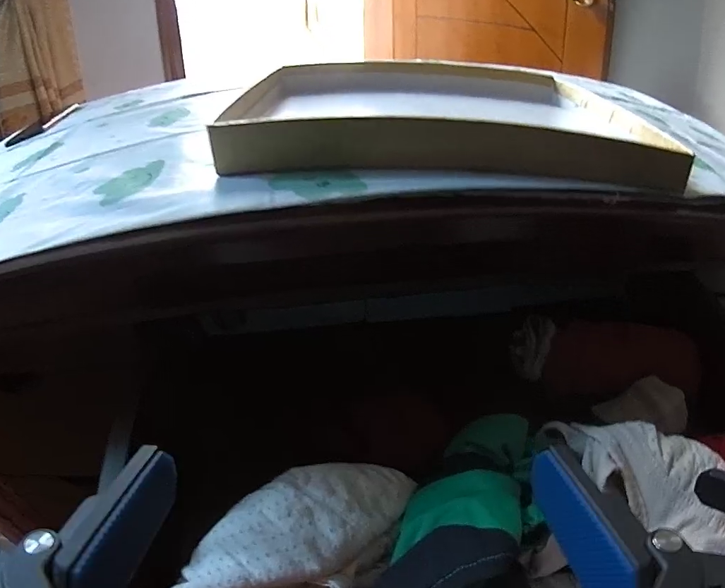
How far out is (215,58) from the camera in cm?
205.1

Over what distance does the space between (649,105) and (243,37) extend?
220.3 cm

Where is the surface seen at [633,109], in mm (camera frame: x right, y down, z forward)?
(359, -253, 460)

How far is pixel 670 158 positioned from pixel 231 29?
2.437 meters

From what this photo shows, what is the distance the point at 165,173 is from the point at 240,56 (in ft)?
7.704

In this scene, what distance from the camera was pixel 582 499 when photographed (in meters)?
0.080

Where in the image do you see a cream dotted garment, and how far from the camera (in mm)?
[294,522], 180 mm

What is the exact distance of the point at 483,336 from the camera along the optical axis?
387 mm

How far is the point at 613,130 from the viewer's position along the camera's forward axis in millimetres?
294

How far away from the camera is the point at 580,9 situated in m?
0.741

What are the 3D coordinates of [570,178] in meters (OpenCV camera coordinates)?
(0.111, -0.064, 0.209)

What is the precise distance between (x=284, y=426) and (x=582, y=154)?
0.261 m

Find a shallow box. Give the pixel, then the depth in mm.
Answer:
[435, 127], 195 mm

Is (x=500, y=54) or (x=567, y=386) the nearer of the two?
(x=567, y=386)

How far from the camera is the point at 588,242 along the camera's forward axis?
208mm

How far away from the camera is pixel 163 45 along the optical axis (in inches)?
36.14

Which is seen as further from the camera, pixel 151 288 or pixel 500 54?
pixel 500 54

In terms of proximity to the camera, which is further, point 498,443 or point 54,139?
point 54,139

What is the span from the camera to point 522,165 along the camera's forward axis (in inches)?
8.10
